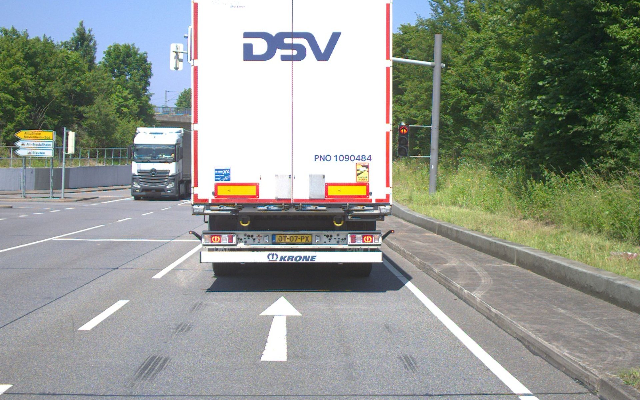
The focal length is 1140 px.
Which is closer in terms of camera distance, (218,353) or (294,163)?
(218,353)

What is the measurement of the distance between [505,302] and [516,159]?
68.0 feet

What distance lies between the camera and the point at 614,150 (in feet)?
82.7

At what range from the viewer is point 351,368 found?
9.30 metres

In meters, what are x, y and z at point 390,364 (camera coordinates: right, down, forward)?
(0.61, 1.41, 9.63)

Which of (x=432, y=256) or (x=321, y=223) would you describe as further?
(x=432, y=256)

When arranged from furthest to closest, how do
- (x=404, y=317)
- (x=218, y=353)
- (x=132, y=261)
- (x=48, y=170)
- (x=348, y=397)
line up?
(x=48, y=170) > (x=132, y=261) > (x=404, y=317) > (x=218, y=353) > (x=348, y=397)

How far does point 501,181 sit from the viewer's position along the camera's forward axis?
111 ft

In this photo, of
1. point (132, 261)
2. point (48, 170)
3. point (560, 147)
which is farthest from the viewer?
point (48, 170)

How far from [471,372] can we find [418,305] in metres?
4.80

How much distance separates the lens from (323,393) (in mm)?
8194

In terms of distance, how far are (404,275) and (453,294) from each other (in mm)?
2988

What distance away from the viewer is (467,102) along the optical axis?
45306 mm

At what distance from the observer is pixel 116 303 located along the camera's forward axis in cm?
1382

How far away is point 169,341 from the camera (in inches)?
428

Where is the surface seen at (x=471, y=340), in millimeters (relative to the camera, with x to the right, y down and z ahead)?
(1485, 1385, 11022)

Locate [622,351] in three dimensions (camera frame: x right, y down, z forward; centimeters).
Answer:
(254, 129, 952)

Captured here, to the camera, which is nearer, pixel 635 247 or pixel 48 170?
pixel 635 247

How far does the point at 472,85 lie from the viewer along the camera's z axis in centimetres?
4575

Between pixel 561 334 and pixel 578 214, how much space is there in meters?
11.9

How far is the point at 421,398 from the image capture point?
8039mm

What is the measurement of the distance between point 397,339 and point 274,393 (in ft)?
10.1

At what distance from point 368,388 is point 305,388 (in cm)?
49
